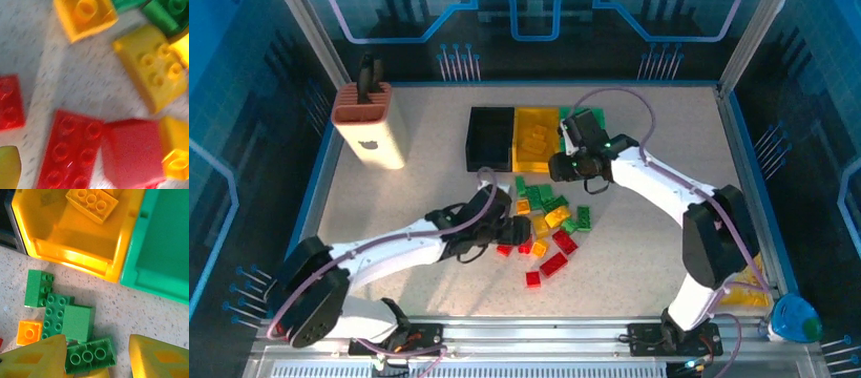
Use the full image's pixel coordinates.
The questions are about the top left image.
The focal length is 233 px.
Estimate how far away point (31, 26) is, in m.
0.160
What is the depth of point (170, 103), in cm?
18.6
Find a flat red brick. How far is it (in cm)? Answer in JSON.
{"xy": [65, 170], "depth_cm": 13.5}
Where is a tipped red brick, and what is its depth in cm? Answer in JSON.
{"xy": [133, 155], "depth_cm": 13.8}
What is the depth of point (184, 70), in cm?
18.9
